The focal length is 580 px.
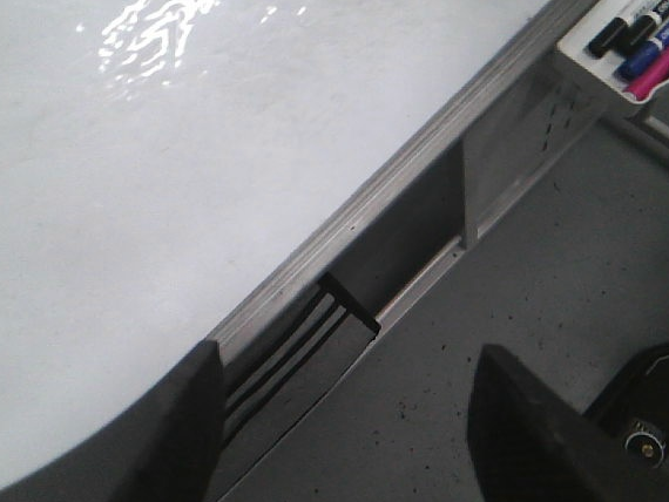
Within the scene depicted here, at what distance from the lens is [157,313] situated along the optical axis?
27.3 cm

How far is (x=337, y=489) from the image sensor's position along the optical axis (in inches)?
42.18

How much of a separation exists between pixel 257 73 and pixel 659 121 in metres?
1.038

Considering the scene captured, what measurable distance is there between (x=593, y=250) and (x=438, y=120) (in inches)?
35.39

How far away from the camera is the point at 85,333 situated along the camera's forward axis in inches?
10.29

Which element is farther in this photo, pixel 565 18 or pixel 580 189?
pixel 580 189

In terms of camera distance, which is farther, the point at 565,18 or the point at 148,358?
the point at 565,18

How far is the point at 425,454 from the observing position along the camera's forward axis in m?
1.048

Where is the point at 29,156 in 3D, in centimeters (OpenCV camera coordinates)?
(-11.8, -3.7, 22.8)

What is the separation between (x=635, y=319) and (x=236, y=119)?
0.989 m

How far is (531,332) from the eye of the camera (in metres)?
1.065

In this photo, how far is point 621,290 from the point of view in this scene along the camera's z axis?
3.467 ft

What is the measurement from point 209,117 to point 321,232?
0.260ft

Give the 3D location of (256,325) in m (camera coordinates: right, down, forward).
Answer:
(-0.039, 0.037, 0.292)

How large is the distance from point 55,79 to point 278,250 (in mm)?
122

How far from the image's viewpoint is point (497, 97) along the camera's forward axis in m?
0.308

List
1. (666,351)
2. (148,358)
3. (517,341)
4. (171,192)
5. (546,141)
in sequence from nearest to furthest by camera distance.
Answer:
(171,192) → (148,358) → (546,141) → (666,351) → (517,341)

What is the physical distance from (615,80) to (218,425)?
1.507 feet

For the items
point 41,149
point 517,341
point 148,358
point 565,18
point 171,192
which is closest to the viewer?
point 41,149

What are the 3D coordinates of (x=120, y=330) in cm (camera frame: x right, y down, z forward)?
(-9.7, 3.5, 26.7)

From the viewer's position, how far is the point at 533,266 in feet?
3.607

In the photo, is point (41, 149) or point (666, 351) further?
point (666, 351)

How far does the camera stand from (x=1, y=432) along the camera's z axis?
26.3cm
